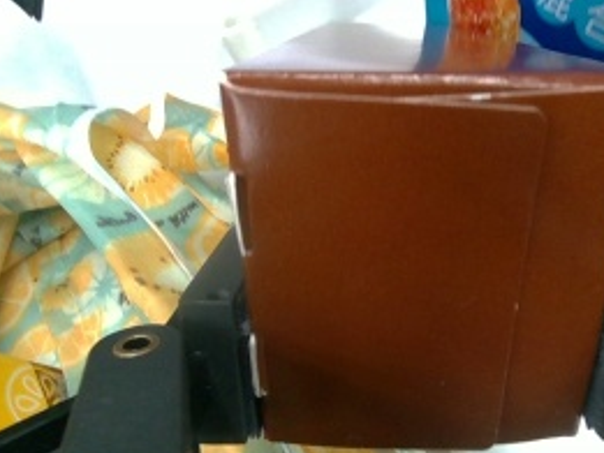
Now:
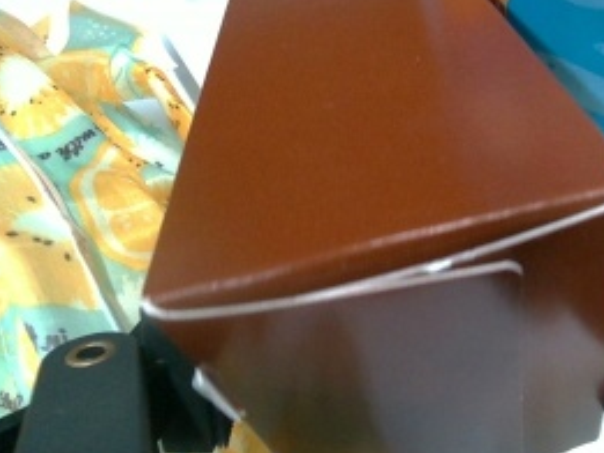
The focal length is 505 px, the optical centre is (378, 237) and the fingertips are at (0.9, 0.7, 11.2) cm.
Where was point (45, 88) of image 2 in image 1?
[155, 169]
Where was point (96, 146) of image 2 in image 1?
[199, 215]
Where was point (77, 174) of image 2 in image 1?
[189, 238]
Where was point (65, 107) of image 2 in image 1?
[172, 183]
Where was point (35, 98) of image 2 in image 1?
[149, 176]
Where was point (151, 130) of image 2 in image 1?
[219, 193]
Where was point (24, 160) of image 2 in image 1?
[152, 228]
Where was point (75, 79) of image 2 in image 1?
[161, 153]
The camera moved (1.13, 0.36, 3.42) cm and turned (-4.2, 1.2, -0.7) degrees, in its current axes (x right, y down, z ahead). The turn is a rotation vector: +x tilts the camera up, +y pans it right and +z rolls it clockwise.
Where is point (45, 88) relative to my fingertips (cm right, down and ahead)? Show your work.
Match in image 1: (155, 169)
Lens distortion: small
Corrected for the turn = (155, 169) rotated by (4.2, -1.2, 0.7) degrees = (140, 127)
Parallax in x = 140 - 45 = 95 px
Pixels from centre = 140 - 378 = -238 px
Depth = (focal length * move right - pixels from centre * move ahead) / parallax = (505 * 1.13 - (-238) * 3.42) / 95 = (570.65 - (-813.96)) / 95 = 1384.61 / 95 = 14.6 cm
Right of the camera = (x - centre x) * depth / focal length = (45 - 378) * 14.6 / 505 = -9.6 cm
Down from the camera = (y - centre y) * depth / focal length = (88 - 237) * 14.6 / 505 = -4.3 cm
Offset = (right, down, depth) - fingertips = (-9.6, -4.3, 14.6) - (0.9, 0.7, 11.2) = (-10.5, -5.0, 3.4) cm
Between the fingers? no
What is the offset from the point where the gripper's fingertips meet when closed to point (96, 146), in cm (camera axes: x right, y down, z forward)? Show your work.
Match in image 1: (199, 215)
Lens distortion: small
Corrected for the turn = (199, 215) rotated by (4.2, -1.2, 0.7) degrees = (186, 175)
Parallax in x = 186 - 96 = 90 px
Pixels from centre = 186 - 378 = -192 px
Depth = (focal length * move right - pixels from centre * move ahead) / parallax = (505 * 1.13 - (-192) * 3.42) / 90 = (570.65 - (-656.64)) / 90 = 1227.29 / 90 = 13.6 cm
Right of the camera = (x - centre x) * depth / focal length = (96 - 378) * 13.6 / 505 = -7.6 cm
Down from the camera = (y - centre y) * depth / focal length = (146 - 237) * 13.6 / 505 = -2.5 cm
Offset = (right, down, depth) - fingertips = (-7.6, -2.5, 13.6) - (0.9, 0.7, 11.2) = (-8.5, -3.2, 2.4) cm
Between the fingers? no
